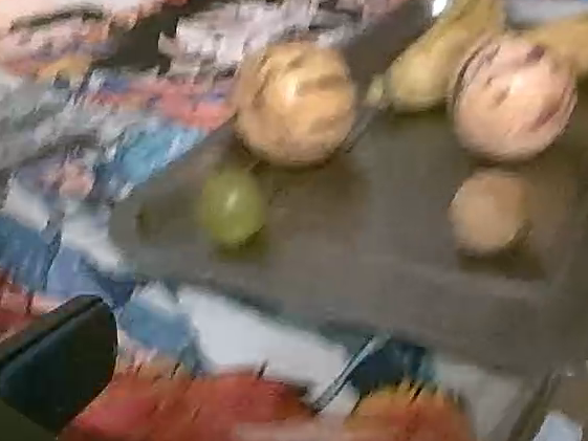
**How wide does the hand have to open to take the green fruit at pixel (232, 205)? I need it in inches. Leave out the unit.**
1.0

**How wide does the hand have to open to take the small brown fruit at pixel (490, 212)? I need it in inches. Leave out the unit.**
1.0

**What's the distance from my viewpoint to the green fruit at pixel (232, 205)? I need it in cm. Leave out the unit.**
27.2

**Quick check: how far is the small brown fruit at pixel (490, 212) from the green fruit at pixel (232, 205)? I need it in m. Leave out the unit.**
0.090

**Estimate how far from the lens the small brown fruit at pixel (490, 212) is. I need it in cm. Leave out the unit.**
24.8

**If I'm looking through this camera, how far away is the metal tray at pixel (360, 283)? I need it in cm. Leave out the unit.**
25.2

